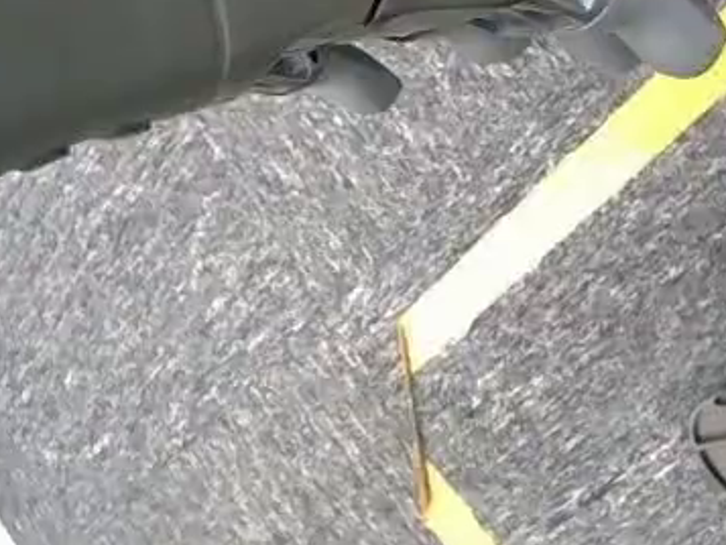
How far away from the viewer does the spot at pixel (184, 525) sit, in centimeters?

65.2

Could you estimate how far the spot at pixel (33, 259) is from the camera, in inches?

26.7

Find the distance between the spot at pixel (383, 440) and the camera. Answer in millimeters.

559

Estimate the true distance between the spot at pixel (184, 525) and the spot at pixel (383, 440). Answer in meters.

0.183

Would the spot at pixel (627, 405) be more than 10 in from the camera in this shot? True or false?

True.

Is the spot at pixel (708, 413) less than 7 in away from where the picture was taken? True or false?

False.

